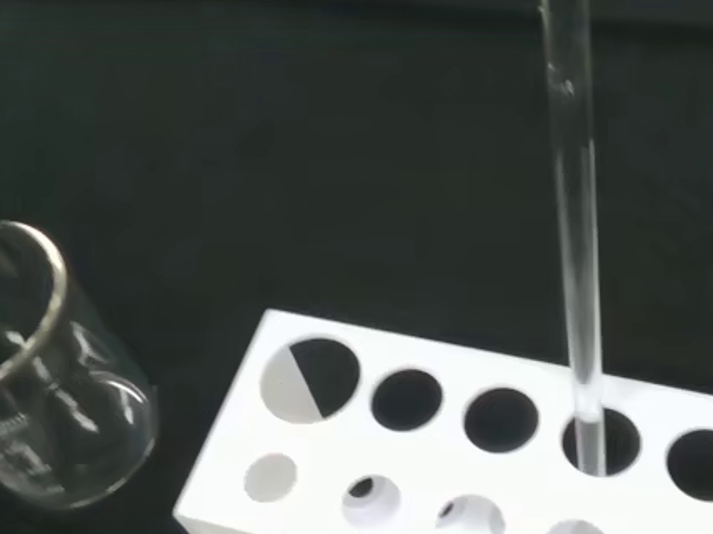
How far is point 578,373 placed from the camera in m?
0.26

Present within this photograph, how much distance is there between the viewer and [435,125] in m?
0.48

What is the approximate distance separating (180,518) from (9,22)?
0.38 m

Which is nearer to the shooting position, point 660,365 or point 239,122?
point 660,365

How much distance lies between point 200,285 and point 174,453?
0.08m

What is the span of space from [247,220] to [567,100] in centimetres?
28.9

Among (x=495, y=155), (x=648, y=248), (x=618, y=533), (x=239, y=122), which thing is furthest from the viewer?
(x=239, y=122)

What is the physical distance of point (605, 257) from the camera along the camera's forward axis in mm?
420

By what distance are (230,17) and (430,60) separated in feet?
0.38

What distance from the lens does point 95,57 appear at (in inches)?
21.58

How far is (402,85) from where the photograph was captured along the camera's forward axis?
49.8cm

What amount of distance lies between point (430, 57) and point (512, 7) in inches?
2.07

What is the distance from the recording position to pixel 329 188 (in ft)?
1.53

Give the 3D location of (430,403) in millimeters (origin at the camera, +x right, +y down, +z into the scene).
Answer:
(29, 53, 393)

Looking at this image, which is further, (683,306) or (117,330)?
(117,330)

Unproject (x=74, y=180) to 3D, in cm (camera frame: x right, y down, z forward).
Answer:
(-13.4, -4.2, 49.7)

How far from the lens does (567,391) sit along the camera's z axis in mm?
288

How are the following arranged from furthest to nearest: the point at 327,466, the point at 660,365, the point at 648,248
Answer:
the point at 648,248, the point at 660,365, the point at 327,466

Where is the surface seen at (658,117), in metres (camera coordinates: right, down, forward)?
(0.138, -0.069, 0.458)

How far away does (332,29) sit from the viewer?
1.740 ft

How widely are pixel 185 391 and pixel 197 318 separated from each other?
3.5cm

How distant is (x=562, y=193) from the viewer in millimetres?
211

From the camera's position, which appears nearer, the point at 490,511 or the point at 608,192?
the point at 490,511
